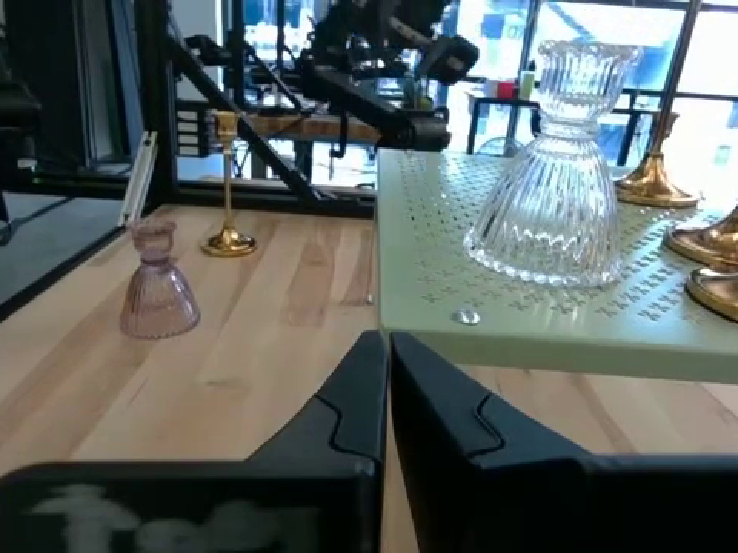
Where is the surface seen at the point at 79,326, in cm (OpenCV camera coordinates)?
(-25.6, 4.4, 43.0)

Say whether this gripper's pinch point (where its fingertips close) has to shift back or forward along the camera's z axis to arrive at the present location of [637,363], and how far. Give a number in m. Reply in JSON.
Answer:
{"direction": "forward", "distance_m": 0.057}

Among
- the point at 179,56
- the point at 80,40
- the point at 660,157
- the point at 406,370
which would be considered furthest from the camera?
the point at 80,40

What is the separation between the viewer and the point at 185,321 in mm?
439

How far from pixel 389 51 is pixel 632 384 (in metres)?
0.44

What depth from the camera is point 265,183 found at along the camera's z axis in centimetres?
82.4

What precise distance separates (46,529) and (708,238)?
0.29m

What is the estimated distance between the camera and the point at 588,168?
213 millimetres

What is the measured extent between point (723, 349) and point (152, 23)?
29.06 inches

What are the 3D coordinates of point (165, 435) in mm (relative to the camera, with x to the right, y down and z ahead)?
(-134, 104, 322)

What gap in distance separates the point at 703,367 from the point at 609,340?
0.03 metres

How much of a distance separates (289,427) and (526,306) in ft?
0.45

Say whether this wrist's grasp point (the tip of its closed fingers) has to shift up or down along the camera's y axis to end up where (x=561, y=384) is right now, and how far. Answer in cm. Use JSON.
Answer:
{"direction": "down", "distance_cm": 6.8}

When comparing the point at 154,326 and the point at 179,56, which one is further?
the point at 179,56

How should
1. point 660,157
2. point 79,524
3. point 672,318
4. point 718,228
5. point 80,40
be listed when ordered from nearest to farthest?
1. point 79,524
2. point 672,318
3. point 718,228
4. point 660,157
5. point 80,40

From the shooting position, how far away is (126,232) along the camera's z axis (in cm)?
64.6

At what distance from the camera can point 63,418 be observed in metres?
0.33

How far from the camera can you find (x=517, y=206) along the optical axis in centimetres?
22.1

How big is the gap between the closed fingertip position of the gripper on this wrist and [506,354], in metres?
0.07

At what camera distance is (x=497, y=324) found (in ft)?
0.56

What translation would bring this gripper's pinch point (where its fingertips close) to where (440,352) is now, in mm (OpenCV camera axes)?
(17, 6, 57)

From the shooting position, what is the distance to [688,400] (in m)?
0.40

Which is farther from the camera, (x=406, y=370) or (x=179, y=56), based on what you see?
(x=179, y=56)

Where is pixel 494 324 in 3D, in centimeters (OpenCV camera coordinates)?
(4.2, 1.6, 17.0)

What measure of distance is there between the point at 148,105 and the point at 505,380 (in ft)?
2.02

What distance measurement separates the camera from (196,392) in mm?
363

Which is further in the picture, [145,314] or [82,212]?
[82,212]
